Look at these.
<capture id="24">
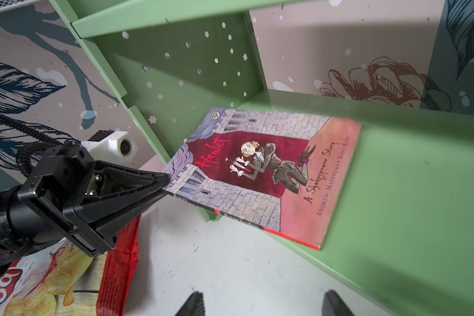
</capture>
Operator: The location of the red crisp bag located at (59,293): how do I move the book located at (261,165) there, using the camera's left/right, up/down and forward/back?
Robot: left: 257 millimetres / down: 148 millimetres / forward: 58 millimetres
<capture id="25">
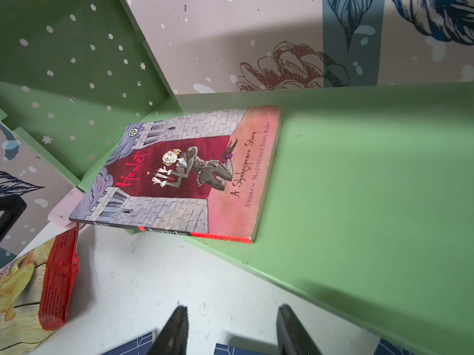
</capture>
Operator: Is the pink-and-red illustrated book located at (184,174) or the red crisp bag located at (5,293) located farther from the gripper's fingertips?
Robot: the red crisp bag
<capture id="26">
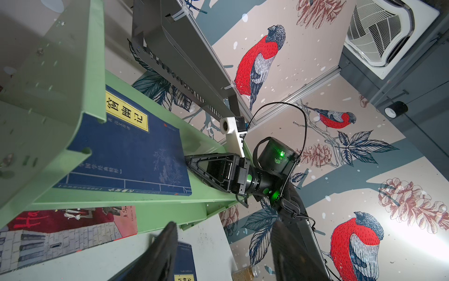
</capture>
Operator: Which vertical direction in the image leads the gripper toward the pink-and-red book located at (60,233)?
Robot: down
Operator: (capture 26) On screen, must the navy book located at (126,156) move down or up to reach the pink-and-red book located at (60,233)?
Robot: down
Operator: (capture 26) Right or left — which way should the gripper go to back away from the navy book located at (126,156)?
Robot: right
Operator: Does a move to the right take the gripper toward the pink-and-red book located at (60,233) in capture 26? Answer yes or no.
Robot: no
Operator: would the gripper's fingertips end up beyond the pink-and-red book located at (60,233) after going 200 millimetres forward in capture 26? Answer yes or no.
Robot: yes
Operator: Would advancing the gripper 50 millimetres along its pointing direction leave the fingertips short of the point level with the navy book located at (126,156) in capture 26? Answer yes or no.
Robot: yes
